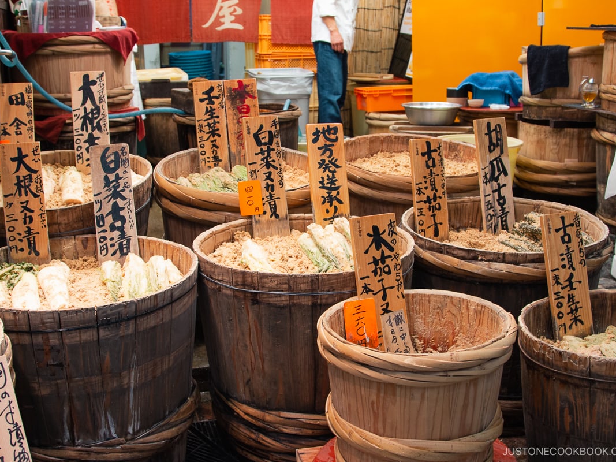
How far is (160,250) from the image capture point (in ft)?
10.9

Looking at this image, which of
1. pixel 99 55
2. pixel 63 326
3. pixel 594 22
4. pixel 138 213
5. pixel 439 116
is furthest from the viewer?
pixel 594 22

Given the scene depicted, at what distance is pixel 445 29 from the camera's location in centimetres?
911

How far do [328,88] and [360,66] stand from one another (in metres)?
3.13

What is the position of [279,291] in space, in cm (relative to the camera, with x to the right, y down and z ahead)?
(-12, 26, 283)

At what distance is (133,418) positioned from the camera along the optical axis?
2.74 meters

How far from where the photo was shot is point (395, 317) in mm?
2710

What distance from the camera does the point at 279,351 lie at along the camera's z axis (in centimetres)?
296

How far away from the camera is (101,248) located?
3227mm

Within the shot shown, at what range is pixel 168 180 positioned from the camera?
3.87 meters

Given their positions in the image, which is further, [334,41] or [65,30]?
[334,41]

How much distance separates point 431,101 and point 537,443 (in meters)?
5.95

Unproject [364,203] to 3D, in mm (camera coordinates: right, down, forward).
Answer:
(366, -177, 4254)

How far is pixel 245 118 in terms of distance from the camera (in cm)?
352

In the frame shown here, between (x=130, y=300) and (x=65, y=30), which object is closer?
(x=130, y=300)

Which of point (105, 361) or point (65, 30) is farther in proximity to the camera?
point (65, 30)

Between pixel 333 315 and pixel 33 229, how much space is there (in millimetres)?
1574

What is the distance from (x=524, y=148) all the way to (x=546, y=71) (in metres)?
0.85

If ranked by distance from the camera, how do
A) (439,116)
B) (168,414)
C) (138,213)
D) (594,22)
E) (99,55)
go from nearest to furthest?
(168,414) → (138,213) → (99,55) → (439,116) → (594,22)

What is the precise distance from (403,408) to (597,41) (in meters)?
7.42

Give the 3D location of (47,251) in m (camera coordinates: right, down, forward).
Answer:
(-1.28, 0.10, 3.20)

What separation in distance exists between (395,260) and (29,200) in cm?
175

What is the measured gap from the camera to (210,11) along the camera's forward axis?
31.7 ft
